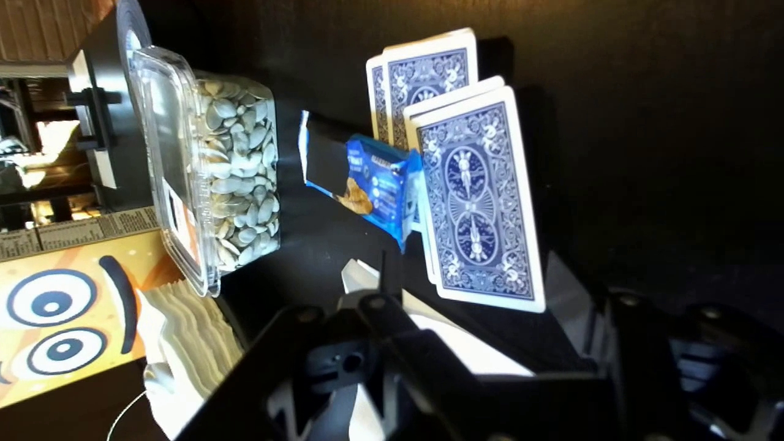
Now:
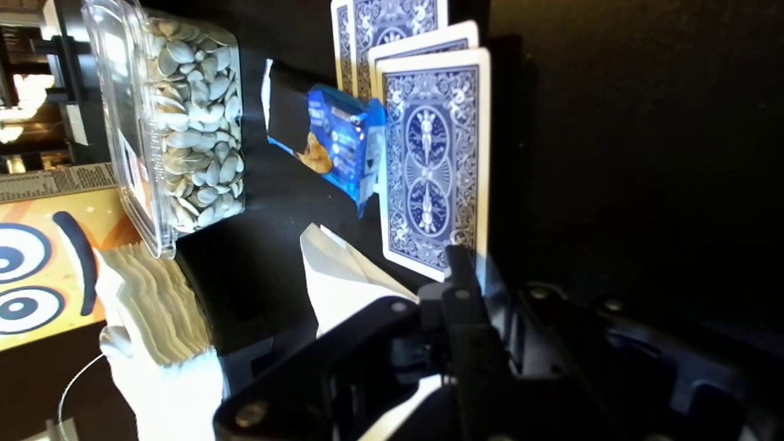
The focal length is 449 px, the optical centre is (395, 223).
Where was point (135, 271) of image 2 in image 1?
[175, 309]
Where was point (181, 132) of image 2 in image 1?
[224, 179]
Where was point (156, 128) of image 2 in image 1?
[204, 177]
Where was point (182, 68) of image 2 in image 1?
[226, 123]
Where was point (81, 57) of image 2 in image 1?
[110, 107]
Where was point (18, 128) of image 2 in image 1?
[41, 173]
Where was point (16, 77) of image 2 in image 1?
[39, 124]
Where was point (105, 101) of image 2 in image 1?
[149, 152]
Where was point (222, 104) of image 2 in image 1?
[260, 151]
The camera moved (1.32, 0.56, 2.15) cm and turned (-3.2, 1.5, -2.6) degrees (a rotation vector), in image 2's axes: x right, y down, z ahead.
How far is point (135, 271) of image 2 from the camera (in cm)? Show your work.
Same point in image 1: (175, 309)
Lens distortion: small
Corrected for the turn = (175, 309) rotated by (3.2, -1.5, 2.6) degrees = (159, 274)
Parallax in x = 159 - 135 = 24 px
Pixels from centre = 159 - 395 = -236 px
Depth = (focal length * move right - pixels from centre * move ahead) / parallax = (449 * 1.32 - (-236) * 2.15) / 24 = (592.68 - (-507.4)) / 24 = 1100.08 / 24 = 45.8 cm
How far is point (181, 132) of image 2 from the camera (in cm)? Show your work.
Same point in image 1: (224, 179)
Lens distortion: small
Corrected for the turn = (224, 179) rotated by (3.2, -1.5, 2.6) degrees = (212, 145)
Parallax in x = 212 - 181 = 31 px
Pixels from centre = 212 - 395 = -183 px
Depth = (focal length * move right - pixels from centre * move ahead) / parallax = (449 * 1.32 - (-183) * 2.15) / 31 = (592.68 - (-393.45)) / 31 = 986.13 / 31 = 31.8 cm
